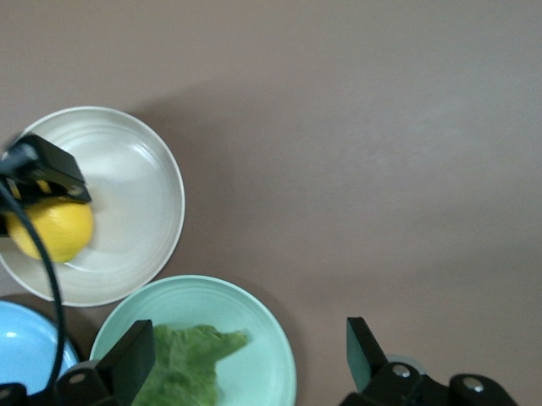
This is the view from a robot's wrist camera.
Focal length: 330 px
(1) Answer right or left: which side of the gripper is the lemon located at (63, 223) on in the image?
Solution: left
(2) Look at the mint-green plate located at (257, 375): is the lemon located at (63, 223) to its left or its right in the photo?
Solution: left
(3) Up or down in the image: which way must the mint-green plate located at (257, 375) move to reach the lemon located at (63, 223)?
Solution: up
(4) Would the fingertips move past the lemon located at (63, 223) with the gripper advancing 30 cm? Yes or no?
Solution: Yes.
